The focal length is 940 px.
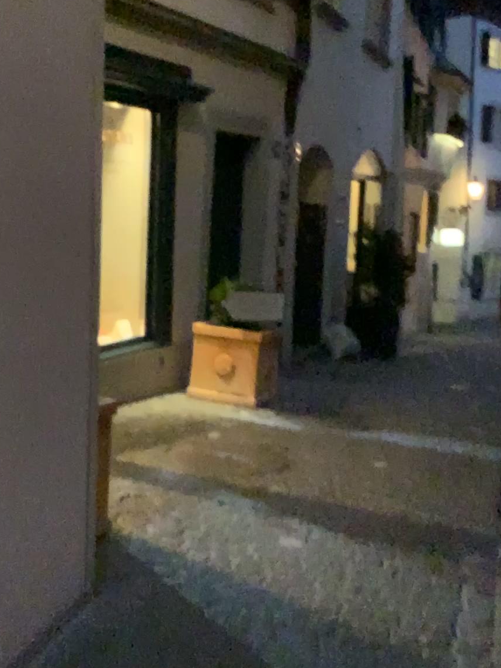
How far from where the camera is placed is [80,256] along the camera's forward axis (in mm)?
2711

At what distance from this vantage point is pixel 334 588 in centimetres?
339

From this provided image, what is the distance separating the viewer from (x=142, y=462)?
4751mm

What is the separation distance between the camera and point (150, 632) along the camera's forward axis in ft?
9.55

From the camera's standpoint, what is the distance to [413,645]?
118 inches

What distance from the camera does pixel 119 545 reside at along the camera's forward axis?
3.63 meters

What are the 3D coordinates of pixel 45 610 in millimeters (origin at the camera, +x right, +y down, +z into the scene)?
(-611, 822, 2825)

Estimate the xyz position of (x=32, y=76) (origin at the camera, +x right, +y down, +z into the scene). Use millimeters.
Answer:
(-591, -698, 2501)

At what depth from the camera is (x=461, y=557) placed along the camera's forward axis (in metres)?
3.83

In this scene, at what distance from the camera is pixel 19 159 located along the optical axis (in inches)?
97.0

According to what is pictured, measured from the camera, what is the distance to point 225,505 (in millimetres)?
4197
